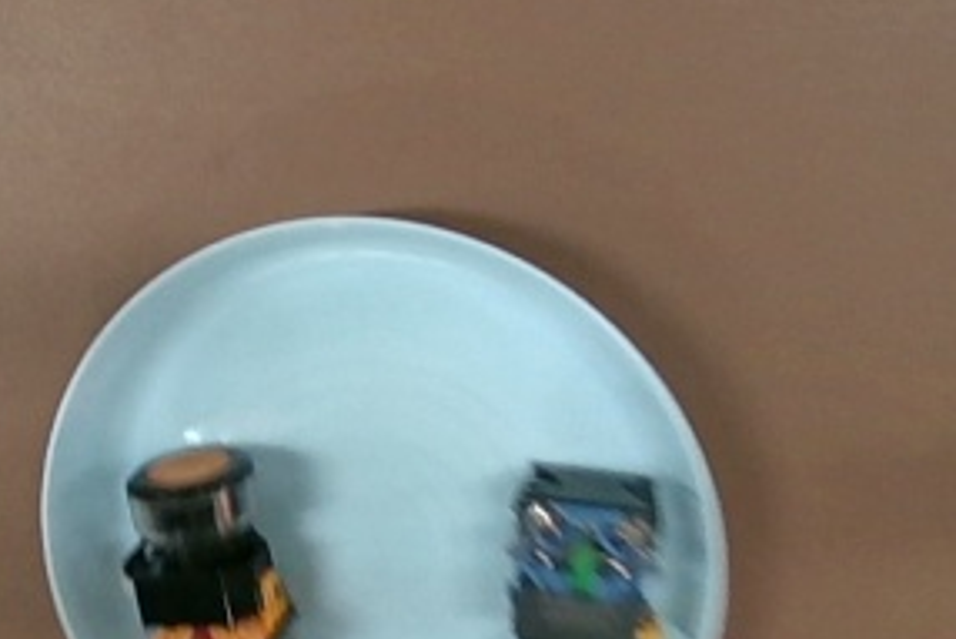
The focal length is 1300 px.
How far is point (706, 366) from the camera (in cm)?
32.8
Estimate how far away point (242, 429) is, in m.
0.362
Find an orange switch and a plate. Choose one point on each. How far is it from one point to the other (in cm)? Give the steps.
Orange switch: pixel (205, 580), depth ≈ 34.8 cm
Plate: pixel (392, 356), depth ≈ 34.5 cm
Difference across the image ≈ 7.8 cm
Depth difference = 34.8 - 34.5 = 0.3 cm
Distance = √(difference across the image² + depth difference²) = √(7.8² + 0.3²) = 7.8 cm
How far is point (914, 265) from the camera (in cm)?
30.9
